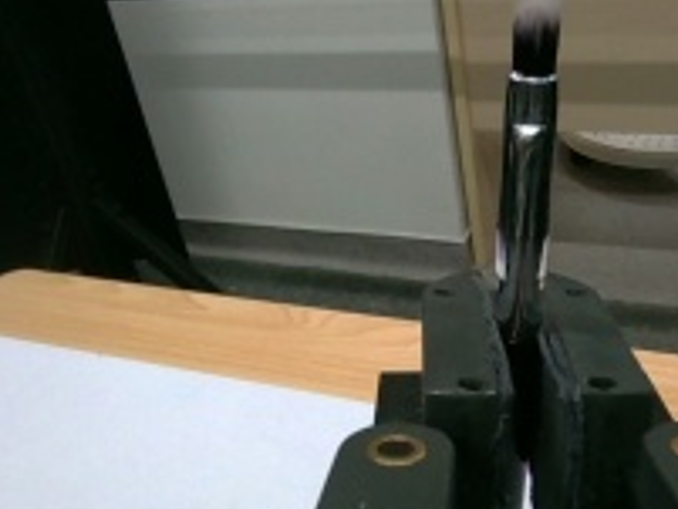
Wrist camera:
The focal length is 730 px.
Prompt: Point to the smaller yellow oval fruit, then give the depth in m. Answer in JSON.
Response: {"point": null, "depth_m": null}

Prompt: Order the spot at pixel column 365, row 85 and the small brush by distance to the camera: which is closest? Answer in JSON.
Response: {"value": "small brush"}

